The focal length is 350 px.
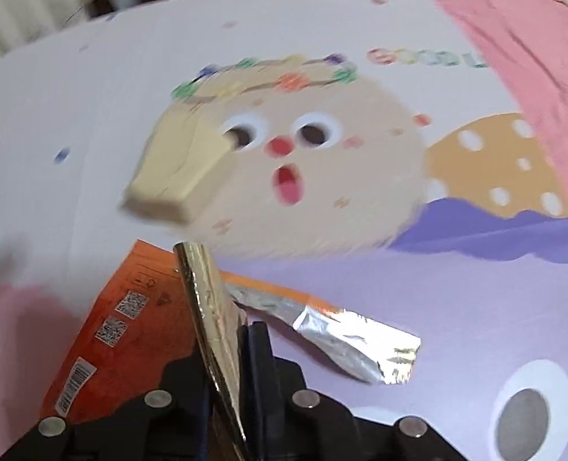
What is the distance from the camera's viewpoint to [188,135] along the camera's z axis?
0.20 m

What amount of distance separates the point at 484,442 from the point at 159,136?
261mm

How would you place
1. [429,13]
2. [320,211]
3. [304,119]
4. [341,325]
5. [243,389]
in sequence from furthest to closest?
[429,13] > [304,119] > [320,211] > [341,325] > [243,389]

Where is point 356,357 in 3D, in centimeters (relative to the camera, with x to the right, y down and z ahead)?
(3.6, 6.1, 16.0)

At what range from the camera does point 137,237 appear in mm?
198

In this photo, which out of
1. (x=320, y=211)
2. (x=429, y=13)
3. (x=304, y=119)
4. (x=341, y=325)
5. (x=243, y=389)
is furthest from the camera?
(x=429, y=13)

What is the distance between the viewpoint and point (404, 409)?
0.15m

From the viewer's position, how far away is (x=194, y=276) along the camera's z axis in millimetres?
103

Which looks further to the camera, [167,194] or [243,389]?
[167,194]

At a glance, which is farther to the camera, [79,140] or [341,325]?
[79,140]

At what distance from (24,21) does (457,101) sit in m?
0.82

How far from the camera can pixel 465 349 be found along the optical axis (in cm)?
16.5

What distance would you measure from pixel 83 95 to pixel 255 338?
0.920 feet

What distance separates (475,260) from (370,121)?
119mm

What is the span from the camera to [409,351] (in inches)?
6.49

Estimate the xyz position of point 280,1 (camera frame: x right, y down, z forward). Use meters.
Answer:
(0.004, -0.249, 0.324)

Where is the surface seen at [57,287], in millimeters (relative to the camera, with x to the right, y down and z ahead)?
(-138, 35, 182)

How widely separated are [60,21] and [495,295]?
949mm

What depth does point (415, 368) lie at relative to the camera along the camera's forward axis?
162mm

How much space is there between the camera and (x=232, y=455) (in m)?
0.08

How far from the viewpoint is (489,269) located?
0.609 ft

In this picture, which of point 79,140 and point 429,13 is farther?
point 429,13

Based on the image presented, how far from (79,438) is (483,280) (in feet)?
0.68
